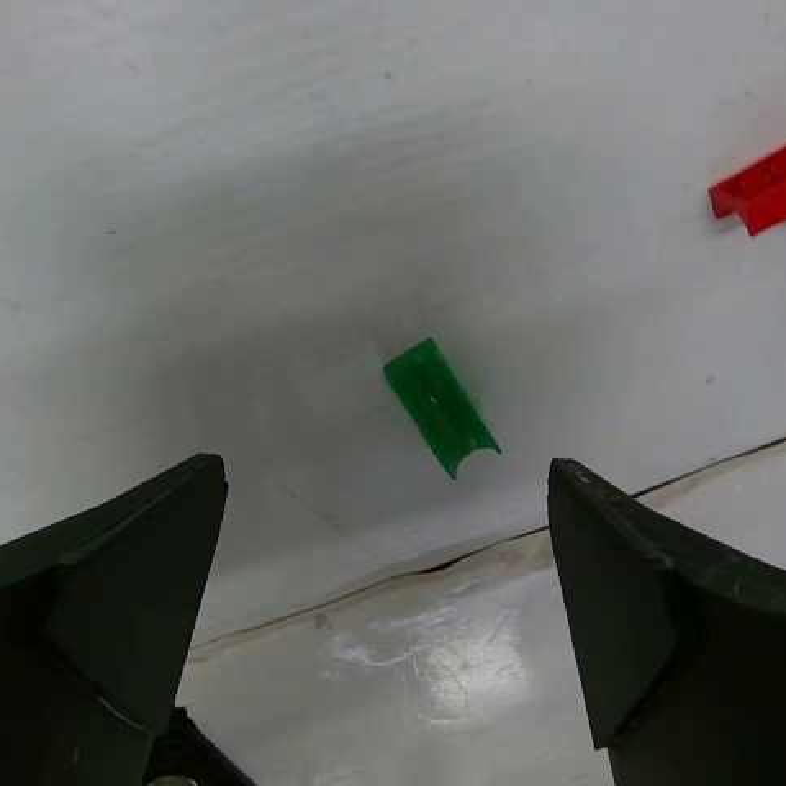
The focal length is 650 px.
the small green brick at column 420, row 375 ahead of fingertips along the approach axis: 3.2 cm
